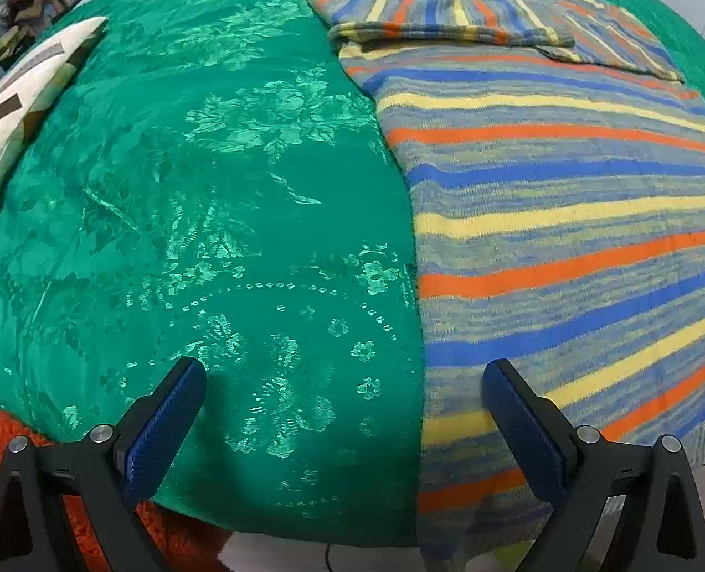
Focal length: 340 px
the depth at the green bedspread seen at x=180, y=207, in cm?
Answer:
17.0 centimetres.
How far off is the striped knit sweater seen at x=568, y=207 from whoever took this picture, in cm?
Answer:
14.9 centimetres.
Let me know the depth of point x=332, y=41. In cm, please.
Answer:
21.8 centimetres.
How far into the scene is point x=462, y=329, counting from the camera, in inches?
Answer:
5.2 inches.
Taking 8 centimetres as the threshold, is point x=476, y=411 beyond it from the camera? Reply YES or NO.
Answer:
YES.
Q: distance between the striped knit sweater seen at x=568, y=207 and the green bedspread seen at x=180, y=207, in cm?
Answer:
21.0 centimetres.
